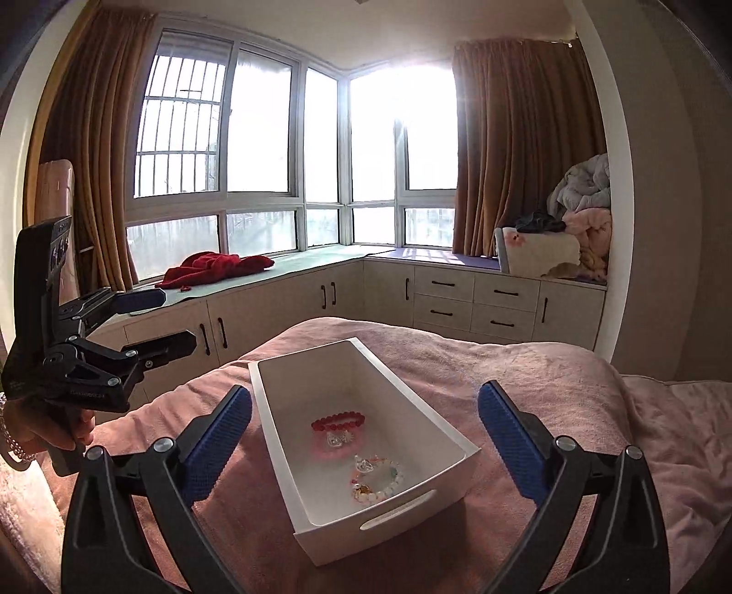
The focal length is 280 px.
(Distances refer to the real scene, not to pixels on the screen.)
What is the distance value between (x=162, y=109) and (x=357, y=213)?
194.3 cm

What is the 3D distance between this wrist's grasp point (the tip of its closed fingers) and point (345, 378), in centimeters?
36.6

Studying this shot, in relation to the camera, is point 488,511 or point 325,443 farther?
point 325,443

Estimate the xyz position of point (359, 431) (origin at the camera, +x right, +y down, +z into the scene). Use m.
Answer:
(-0.010, 0.190, 0.391)

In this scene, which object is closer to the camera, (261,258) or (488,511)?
(488,511)

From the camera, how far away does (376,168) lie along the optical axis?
2.274 metres

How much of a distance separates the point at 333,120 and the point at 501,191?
166.4 cm

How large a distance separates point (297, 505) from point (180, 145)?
86.71 inches

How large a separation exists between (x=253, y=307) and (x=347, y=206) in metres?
1.648

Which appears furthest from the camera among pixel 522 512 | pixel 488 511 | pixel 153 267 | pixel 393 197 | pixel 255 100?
pixel 393 197

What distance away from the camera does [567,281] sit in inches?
44.44

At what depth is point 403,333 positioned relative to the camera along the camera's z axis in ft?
2.191

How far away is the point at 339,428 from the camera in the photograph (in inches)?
15.31

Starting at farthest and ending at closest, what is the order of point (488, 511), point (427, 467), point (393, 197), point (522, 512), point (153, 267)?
point (393, 197) > point (153, 267) > point (427, 467) > point (488, 511) > point (522, 512)

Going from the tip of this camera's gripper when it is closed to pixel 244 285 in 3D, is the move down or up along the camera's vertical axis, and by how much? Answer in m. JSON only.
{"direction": "up", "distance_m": 0.115}

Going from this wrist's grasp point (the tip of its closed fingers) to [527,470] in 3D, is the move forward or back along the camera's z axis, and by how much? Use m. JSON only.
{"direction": "back", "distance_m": 0.063}

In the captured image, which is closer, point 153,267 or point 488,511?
point 488,511

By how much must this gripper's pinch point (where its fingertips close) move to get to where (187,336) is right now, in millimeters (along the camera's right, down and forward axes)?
(-121, -15, 32)

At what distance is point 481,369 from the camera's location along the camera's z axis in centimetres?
49.7

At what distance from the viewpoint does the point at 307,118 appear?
196.2 cm

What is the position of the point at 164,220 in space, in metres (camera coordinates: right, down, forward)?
(-1.139, -0.473, 1.238)

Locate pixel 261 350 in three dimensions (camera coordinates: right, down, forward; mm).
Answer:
(-261, 114, 659)

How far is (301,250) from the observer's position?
215.9cm

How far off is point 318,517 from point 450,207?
2.096 meters

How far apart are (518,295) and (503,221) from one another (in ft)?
1.797

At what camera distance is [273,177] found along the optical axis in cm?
187.5

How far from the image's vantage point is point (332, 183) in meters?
2.377
